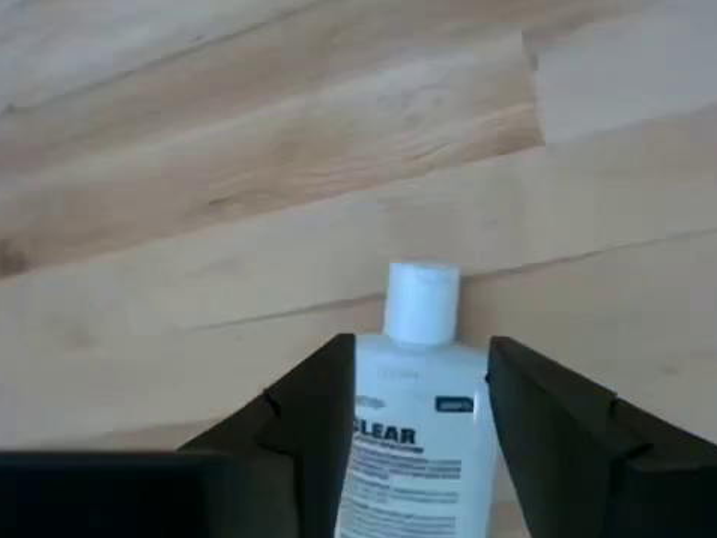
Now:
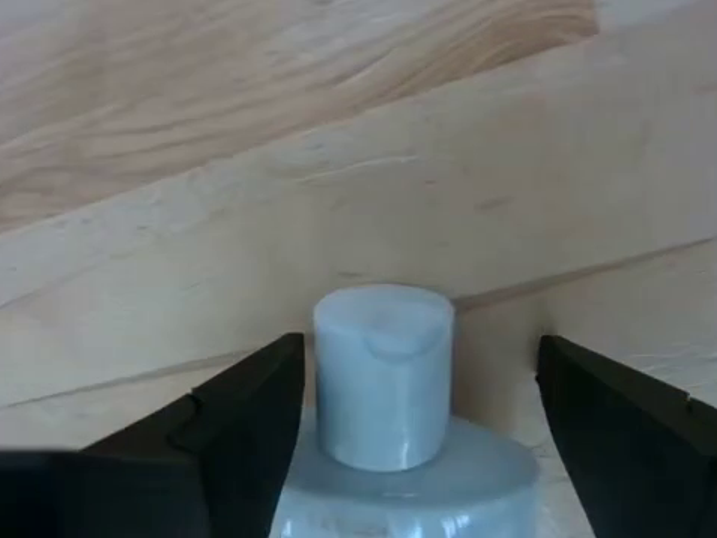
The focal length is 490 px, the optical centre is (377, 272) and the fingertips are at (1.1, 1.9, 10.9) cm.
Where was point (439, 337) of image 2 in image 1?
[452, 281]
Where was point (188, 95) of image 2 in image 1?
[341, 159]
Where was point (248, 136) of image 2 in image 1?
[368, 181]
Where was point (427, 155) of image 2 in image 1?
[459, 198]
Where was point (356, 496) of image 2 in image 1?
[400, 353]
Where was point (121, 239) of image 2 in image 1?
[291, 230]
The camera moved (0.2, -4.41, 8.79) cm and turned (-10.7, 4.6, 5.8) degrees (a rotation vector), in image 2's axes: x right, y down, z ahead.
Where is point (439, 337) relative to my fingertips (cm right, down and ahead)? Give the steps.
Match in image 1: (452, 281)
Lens distortion: small
Corrected for the turn = (452, 281) rotated by (10.7, -4.6, -5.8) degrees = (409, 183)
Parallax in y = 183 - 337 = -154 px
Pixels from centre = 183 - 272 = -89 px
Depth = (focal length * move down - pixels from centre * move ahead) / parallax = (490 * (-4.41) - (-89) * 8.79) / (-154) = (-2160.9 - (-782.31)) / (-154) = -1378.59 / (-154) = 9.0 cm
Right of the camera = (x - centre x) * depth / focal length = (439 - 377) * 9.0 / 490 = 1.1 cm
Down from the camera = (y - centre y) * depth / focal length = (337 - 272) * 9.0 / 490 = 1.2 cm
From the fingertips = (right, down, depth) - fingertips = (1.1, 1.2, 9.0) - (1.1, 1.9, 10.9) = (0.0, -0.7, -1.9) cm
Is that point where the fingertips would close? maybe
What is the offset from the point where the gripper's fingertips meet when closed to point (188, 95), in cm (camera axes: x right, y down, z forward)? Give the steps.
Match in image 1: (341, 159)
Lens distortion: small
Corrected for the turn = (341, 159) rotated by (10.7, -4.6, -5.8) degrees = (280, 62)
Parallax in x = 280 - 188 = 92 px
Pixels from centre = 280 - 377 = -97 px
Depth = (focal length * move right - pixels from centre * move ahead) / parallax = (490 * 0.2 - (-97) * 8.79) / 92 = (98 - (-852.63)) / 92 = 950.63 / 92 = 10.3 cm
Right of the camera = (x - centre x) * depth / focal length = (188 - 377) * 10.3 / 490 = -4.0 cm
Down from the camera = (y - centre y) * depth / focal length = (95 - 272) * 10.3 / 490 = -3.7 cm
From the fingertips = (right, down, depth) - fingertips = (-4.0, -3.7, 10.3) - (1.1, 1.9, 10.9) = (-5.1, -5.6, -0.6) cm
Is that point where the fingertips would close? no
